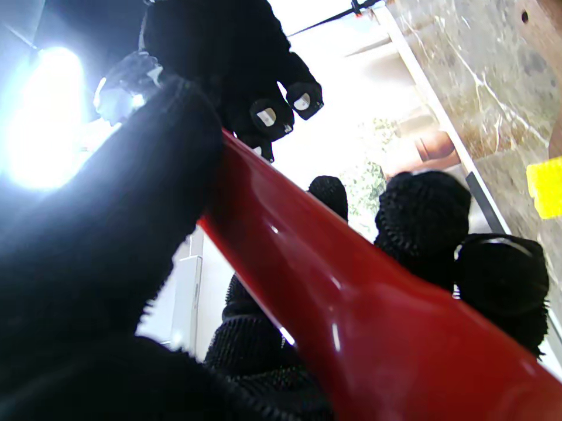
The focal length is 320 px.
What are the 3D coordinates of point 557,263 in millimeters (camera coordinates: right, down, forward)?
(324, 62, 351)

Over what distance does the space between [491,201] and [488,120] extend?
0.603ft

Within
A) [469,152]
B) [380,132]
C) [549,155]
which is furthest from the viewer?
[380,132]

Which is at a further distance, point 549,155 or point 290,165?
point 290,165

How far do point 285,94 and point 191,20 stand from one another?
7.4 centimetres

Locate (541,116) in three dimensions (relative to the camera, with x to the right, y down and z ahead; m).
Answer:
(0.244, -0.088, 0.283)

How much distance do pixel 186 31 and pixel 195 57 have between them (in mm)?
14

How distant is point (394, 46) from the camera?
831mm

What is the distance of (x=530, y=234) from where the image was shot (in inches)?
15.66

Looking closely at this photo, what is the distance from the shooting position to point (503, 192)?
440 mm

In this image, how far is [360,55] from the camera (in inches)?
34.22

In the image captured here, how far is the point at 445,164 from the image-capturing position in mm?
645

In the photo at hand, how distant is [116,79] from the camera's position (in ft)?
0.622

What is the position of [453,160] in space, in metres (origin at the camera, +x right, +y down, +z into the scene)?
(0.357, -0.103, 0.641)

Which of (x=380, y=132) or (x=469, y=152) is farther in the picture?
(x=380, y=132)

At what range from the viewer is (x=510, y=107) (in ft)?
1.117

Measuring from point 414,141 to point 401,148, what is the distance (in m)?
0.032

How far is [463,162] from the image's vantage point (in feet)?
2.023

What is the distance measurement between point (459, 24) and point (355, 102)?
0.410 metres

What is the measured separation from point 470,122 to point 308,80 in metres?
0.374

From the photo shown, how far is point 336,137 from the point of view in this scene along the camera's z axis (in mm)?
786

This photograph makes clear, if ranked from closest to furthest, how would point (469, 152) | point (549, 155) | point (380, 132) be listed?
point (549, 155)
point (469, 152)
point (380, 132)
